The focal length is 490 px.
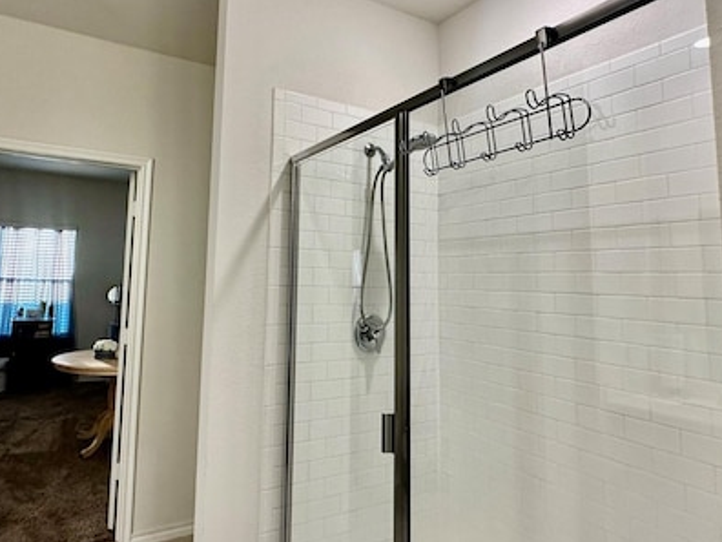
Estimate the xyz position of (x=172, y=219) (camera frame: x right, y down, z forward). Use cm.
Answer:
(-105, -29, 259)

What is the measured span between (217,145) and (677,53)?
4.98 feet

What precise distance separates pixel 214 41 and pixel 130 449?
2.16 metres

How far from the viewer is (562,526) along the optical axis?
184 cm

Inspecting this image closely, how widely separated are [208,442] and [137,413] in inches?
38.6

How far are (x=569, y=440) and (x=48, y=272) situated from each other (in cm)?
605

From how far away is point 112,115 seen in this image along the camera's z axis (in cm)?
240

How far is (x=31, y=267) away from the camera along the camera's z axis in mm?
5622

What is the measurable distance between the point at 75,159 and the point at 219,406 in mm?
1537

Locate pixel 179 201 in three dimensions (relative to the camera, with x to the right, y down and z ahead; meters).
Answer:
(-1.02, -0.39, 2.61)

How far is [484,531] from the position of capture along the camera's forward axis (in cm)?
206

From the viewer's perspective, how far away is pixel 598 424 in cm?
175

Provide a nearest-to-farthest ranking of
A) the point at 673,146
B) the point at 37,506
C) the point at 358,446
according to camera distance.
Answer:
the point at 673,146 → the point at 358,446 → the point at 37,506

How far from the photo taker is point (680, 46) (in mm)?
1542

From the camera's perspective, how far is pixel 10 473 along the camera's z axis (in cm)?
316

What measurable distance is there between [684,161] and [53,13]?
2639 millimetres

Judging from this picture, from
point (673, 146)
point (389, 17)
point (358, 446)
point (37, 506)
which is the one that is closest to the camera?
point (673, 146)

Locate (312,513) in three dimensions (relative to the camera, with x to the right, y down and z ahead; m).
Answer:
(-0.19, 0.88, 1.88)

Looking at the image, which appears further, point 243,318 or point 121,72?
point 121,72

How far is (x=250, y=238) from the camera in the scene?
181cm

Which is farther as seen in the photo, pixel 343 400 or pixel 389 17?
pixel 389 17

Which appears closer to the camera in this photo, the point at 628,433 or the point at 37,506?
the point at 628,433

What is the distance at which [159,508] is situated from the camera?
8.36 feet
